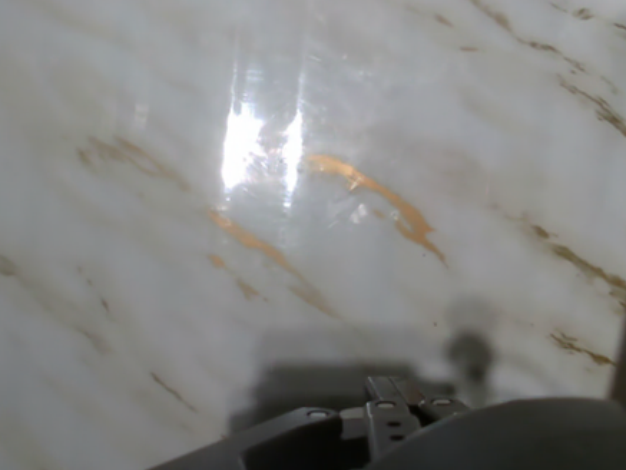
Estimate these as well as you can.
The 3D distance between the surface at (x=32, y=99) and the surface at (x=610, y=361) comes to 406 millimeters.
Relative to the camera, the surface at (x=323, y=367) sits at a depth of 416 millimeters.
Looking through the camera, the surface at (x=32, y=99) is about 409 millimeters away.
As the crow flies, the surface at (x=433, y=122) to the surface at (x=526, y=156) is 63 millimeters.
The distance from the camera to the surface at (x=184, y=158) comes out to 413 millimeters.
Going straight from the surface at (x=184, y=158) to the surface at (x=323, y=367) covers 161 millimeters.
The surface at (x=302, y=207) appears at a camera distance of 417 millimeters.
